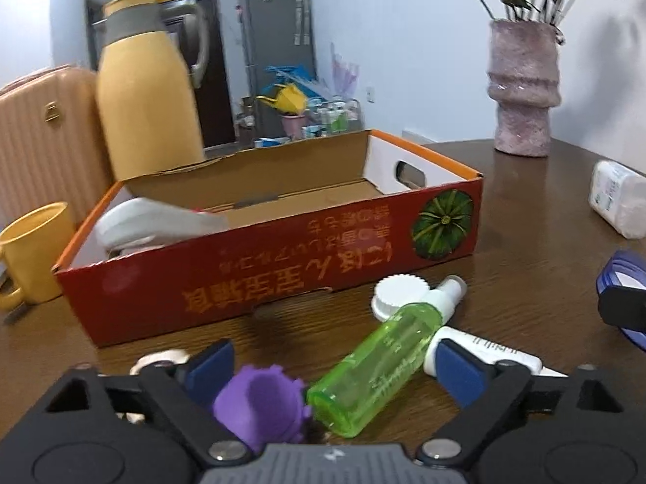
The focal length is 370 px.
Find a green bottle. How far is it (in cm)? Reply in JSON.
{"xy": [349, 396], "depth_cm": 16.0}
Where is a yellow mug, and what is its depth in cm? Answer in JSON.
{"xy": [34, 242], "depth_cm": 26.9}
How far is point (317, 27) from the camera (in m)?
2.46
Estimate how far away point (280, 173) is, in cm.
44.8
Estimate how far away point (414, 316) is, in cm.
19.8
